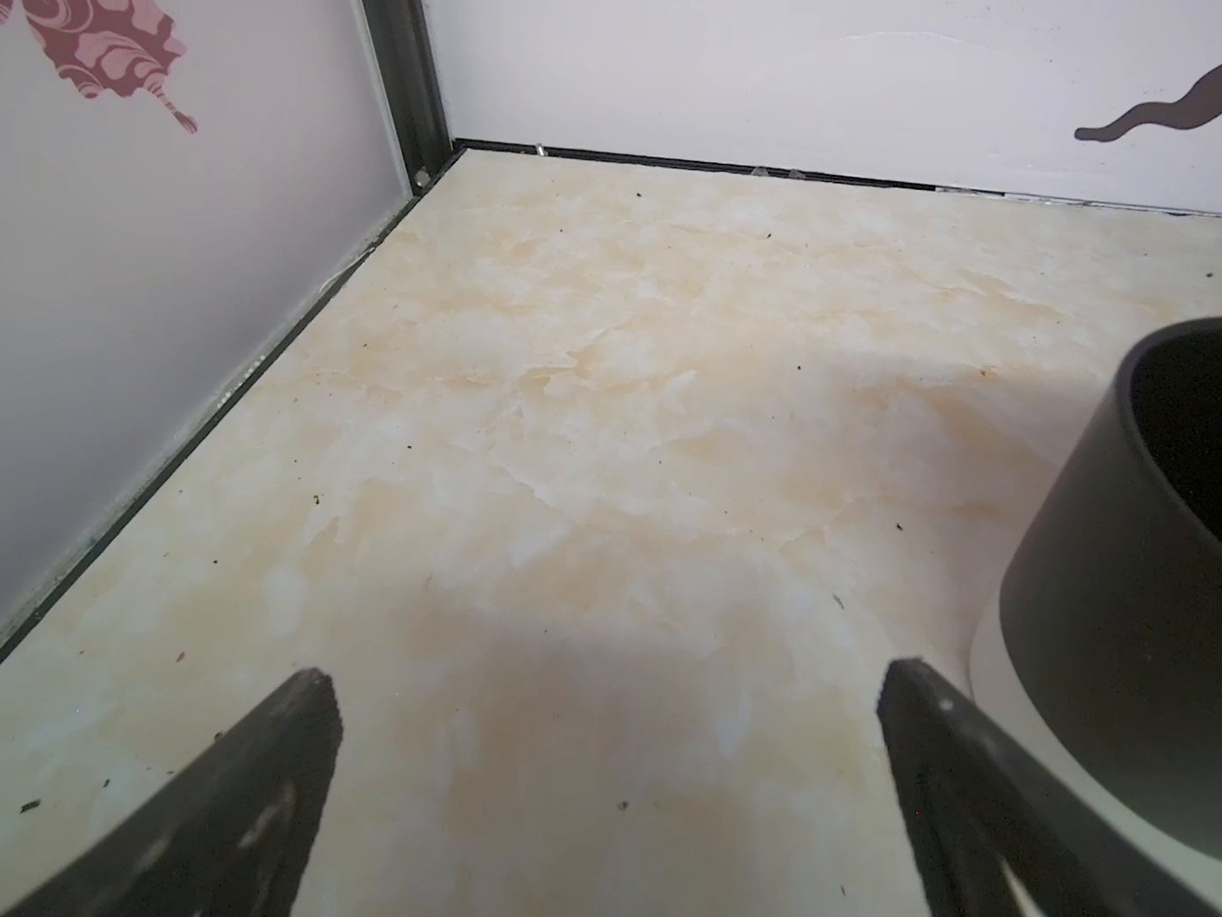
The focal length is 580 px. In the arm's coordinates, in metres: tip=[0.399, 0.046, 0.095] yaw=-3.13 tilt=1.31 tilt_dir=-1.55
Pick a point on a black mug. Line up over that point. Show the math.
Black mug: pixel (1217, 586)
Where the gripper would land: (609, 847)
Error right in the picture ≈ 0.102 m
Error up in the picture ≈ 0.011 m
Picture right, in the arm's axes = (cos(yaw), sin(yaw)) = (cos(-3.13), sin(-3.13)) = (-1.000, -0.012)
Picture up, in the arm's axes = (-sin(yaw), cos(yaw)) = (0.012, -1.000)
Move = error right × picture right + error up × picture up = 0.102 × (-1.000, -0.012) + 0.011 × (0.012, -1.000) = (-0.102, -0.012) m
New position = tip + move = (0.399, 0.046) + (-0.102, -0.012) = (0.297, 0.034) m
Distance to move = √((-0.102)² + (-0.012)²) = 0.103 m
Lined up before moving (within 0.02 m)? 0.103 ≥ 0.02, so no
